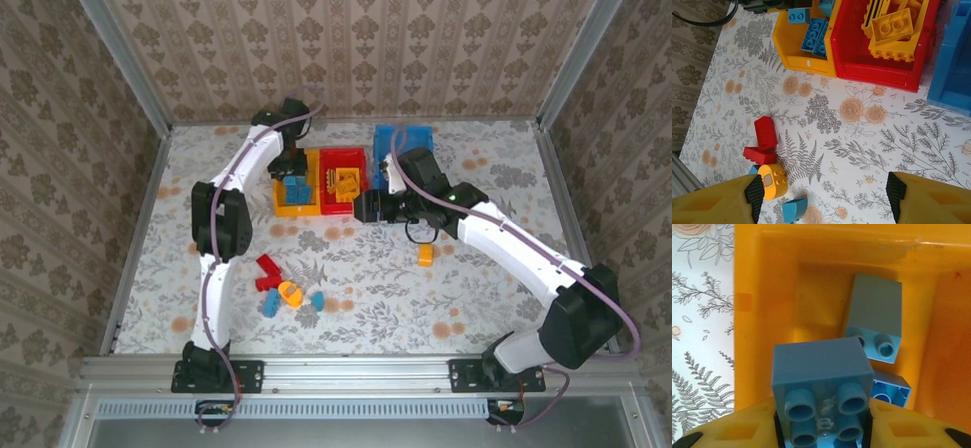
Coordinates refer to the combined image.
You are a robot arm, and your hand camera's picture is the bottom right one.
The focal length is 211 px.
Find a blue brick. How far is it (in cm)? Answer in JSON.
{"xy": [820, 372], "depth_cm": 6.7}
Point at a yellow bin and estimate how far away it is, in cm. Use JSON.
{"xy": [747, 303], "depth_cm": 8.0}
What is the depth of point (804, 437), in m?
0.077
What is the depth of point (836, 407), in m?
0.073
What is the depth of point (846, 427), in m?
0.074
